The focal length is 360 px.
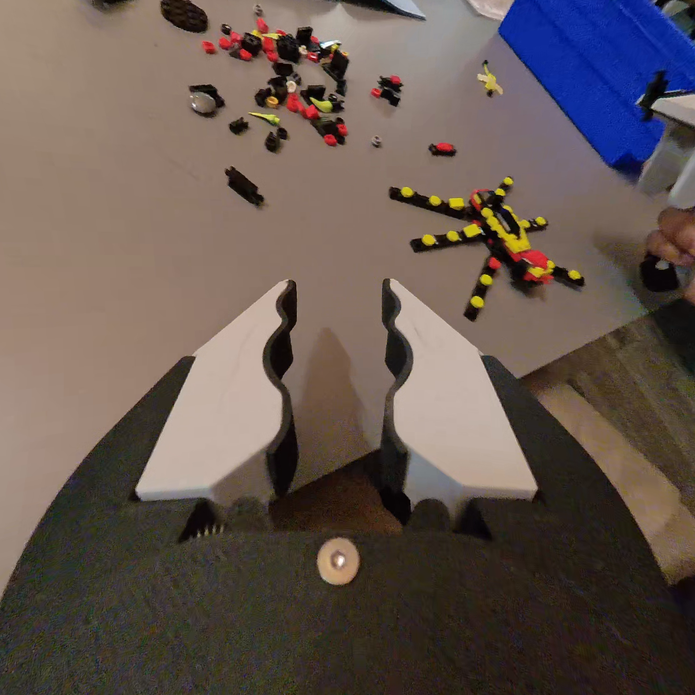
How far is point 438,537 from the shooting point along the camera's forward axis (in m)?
0.06

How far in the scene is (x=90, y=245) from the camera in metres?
0.16

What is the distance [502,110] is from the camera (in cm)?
38.4

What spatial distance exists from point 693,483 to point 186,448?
1910 mm

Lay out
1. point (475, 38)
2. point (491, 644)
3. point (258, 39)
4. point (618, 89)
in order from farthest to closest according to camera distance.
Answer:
point (475, 38) > point (618, 89) > point (258, 39) > point (491, 644)

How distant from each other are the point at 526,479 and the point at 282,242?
0.17m

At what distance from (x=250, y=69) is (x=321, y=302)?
197 mm

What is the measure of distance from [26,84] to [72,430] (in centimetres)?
18.5

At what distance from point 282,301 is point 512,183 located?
30.9cm

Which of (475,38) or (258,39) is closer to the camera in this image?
(258,39)

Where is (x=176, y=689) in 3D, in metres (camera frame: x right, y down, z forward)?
(-0.019, 0.038, 0.043)

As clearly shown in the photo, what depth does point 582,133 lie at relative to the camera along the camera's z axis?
447 millimetres

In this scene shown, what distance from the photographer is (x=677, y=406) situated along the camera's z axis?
1530mm

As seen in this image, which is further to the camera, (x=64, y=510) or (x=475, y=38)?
(x=475, y=38)

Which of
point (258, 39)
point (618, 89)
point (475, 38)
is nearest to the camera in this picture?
point (258, 39)

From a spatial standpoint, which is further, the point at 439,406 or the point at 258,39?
the point at 258,39

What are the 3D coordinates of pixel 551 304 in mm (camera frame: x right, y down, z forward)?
(157, -35, 275)

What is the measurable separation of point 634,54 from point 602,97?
46mm

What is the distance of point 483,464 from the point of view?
0.230ft

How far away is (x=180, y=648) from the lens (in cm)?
4.5

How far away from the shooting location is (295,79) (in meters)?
0.26

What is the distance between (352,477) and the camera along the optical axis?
6.78 inches

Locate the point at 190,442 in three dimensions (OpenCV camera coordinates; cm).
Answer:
(-3.2, 1.8, 7.3)
